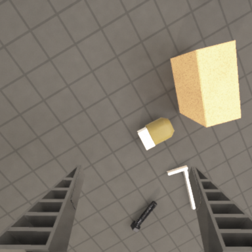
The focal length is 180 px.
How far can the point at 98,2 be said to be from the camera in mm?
181

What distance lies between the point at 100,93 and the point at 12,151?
4.83 inches

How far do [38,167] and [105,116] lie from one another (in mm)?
102

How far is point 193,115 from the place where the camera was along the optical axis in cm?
17.2

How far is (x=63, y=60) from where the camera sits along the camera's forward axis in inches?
7.63

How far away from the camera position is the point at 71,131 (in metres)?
0.21

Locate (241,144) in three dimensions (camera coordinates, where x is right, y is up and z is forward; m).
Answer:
(0.157, -0.025, 0.232)

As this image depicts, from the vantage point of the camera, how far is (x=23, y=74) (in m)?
0.20

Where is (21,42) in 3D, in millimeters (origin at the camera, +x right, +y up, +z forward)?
(-104, 84, 188)

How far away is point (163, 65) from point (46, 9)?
0.428 ft

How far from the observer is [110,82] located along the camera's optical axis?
0.663ft

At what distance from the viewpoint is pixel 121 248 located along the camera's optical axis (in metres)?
0.27

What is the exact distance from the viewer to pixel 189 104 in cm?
17.7

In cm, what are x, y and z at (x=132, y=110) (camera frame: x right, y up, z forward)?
(0.8, 1.8, 21.2)

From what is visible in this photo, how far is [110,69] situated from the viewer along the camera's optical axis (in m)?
0.20

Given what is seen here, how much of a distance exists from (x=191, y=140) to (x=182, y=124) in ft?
0.08

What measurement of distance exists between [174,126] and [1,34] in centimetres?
20.7
